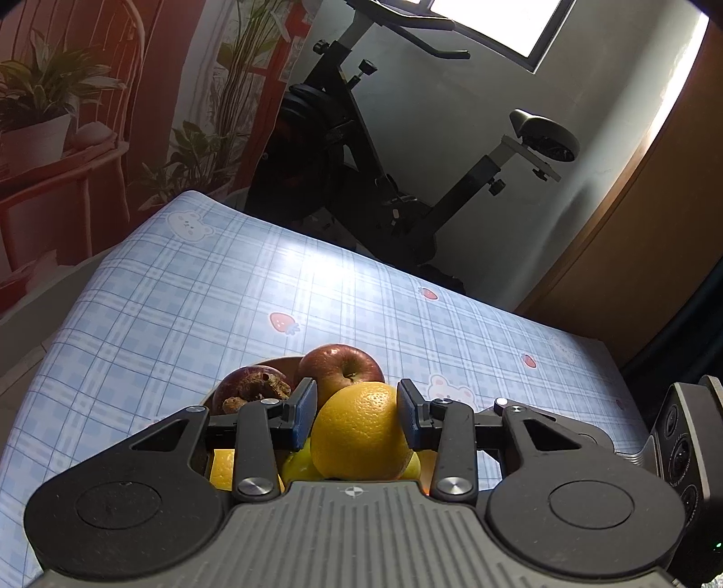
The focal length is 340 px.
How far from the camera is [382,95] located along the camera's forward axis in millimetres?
996

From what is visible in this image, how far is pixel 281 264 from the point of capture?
35.6cm

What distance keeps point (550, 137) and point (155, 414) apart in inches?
34.62

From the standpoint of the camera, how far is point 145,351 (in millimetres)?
220

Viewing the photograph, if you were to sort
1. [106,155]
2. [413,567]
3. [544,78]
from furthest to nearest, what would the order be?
[544,78], [106,155], [413,567]

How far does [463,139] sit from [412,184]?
0.812 ft

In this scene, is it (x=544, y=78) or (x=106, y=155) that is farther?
(x=544, y=78)

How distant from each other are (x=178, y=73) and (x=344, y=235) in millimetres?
789

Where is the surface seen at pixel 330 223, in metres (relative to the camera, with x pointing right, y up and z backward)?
(-0.092, 0.303, -1.195)

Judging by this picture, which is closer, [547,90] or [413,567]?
[413,567]

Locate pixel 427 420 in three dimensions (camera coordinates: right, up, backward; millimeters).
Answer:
(23, -36, -102)

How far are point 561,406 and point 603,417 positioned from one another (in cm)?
11.8

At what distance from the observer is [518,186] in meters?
0.953

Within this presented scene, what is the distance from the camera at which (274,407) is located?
0.333 feet

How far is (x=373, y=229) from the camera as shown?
105.3 centimetres

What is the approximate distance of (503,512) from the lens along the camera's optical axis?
1.96 inches

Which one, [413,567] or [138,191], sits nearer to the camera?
[413,567]

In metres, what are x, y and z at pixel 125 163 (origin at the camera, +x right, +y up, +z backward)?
(-0.454, 0.286, -0.510)

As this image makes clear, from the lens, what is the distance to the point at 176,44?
1.369 feet

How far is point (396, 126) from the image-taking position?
1047 mm

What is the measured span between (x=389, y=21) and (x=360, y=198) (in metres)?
0.551

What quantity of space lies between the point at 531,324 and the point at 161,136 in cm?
79.6

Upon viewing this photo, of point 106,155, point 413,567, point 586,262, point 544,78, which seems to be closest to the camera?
point 413,567
